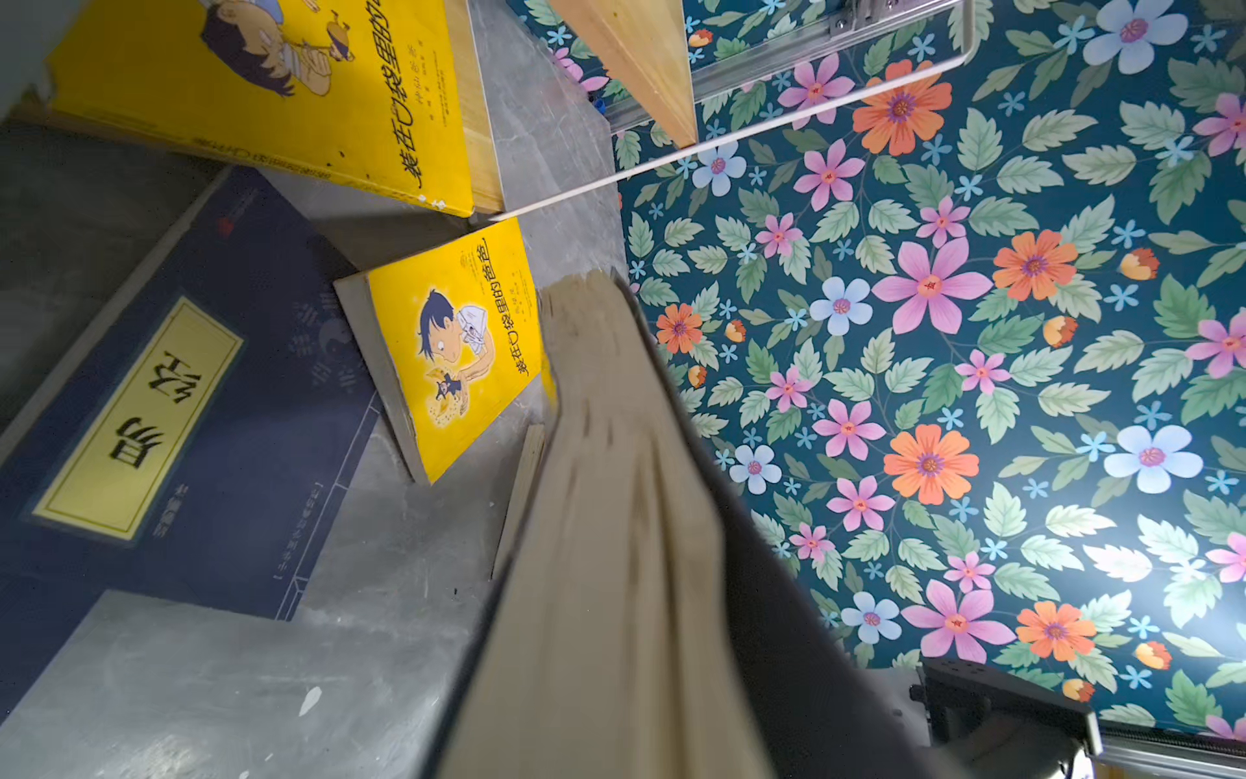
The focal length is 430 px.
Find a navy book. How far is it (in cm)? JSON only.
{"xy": [183, 445], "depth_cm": 18.7}
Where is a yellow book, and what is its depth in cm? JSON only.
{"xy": [443, 309], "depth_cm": 32.1}
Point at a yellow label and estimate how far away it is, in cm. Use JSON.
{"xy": [106, 485], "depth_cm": 16.0}
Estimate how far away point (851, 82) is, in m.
0.659
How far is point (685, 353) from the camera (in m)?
0.827
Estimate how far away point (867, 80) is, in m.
0.650
